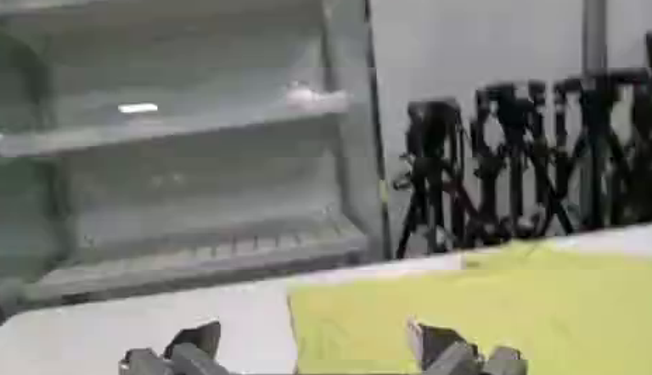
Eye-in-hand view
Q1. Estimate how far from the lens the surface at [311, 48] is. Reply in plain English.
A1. Measured from the camera, the surface at [311, 48] is 62.8 inches away.

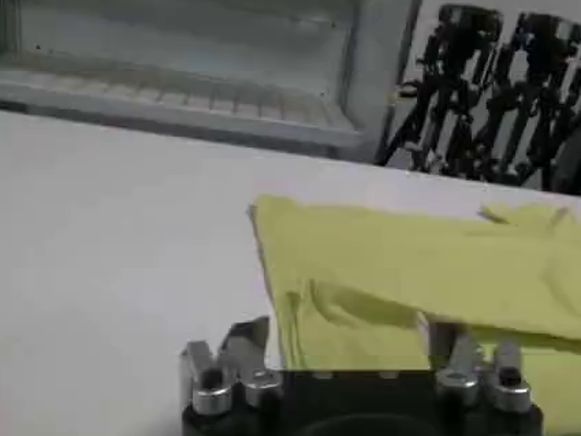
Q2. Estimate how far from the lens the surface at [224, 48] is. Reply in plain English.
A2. Measured from the camera, the surface at [224, 48] is 51.8 inches away.

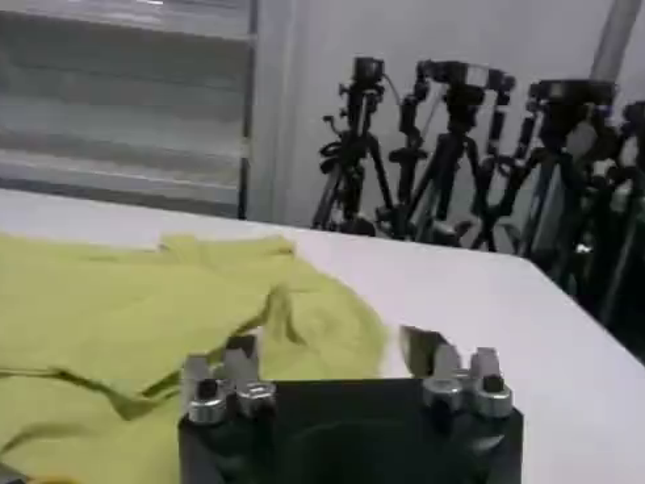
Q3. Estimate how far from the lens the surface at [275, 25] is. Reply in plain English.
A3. Measured from the camera, the surface at [275, 25] is 50.1 inches away.

